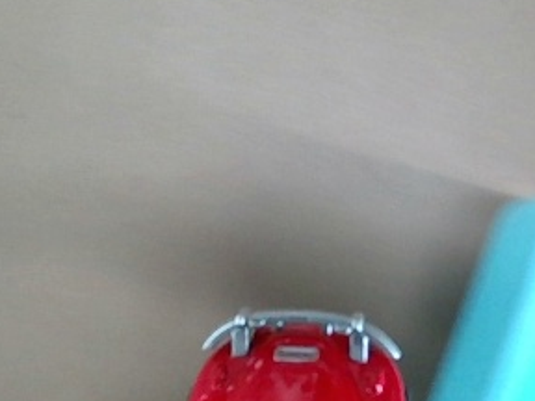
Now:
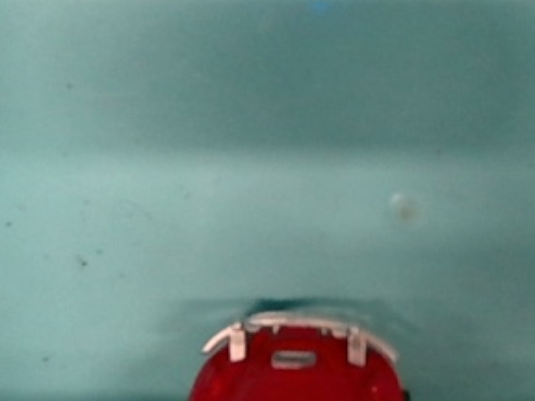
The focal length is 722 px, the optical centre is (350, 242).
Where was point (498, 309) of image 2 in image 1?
out of view
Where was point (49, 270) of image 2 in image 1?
out of view
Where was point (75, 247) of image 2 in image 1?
out of view
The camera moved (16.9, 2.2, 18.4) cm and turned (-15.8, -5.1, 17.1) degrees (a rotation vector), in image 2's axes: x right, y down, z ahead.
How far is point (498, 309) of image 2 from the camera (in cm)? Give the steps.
Match in image 1: out of view, so can't triangulate
Estimated depth ≈ 16.0 cm
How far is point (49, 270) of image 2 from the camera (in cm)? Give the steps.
Match in image 1: out of view, so can't triangulate
Estimated depth ≈ 15.5 cm
